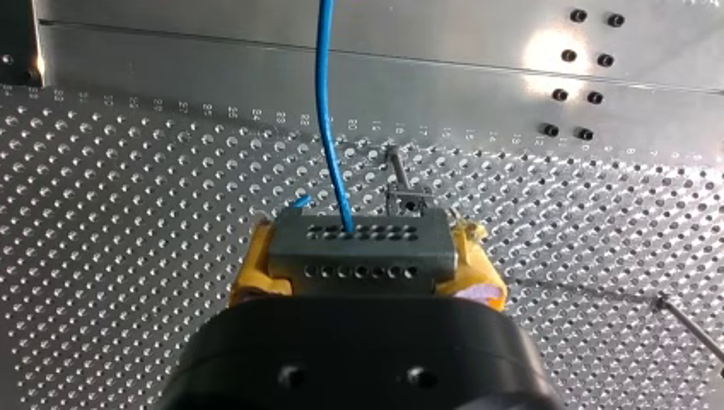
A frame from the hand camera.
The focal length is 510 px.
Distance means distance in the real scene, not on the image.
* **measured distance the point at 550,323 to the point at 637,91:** 23.1cm
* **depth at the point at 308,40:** 41.2cm
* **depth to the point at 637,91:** 43.1cm
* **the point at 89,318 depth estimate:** 50.7cm
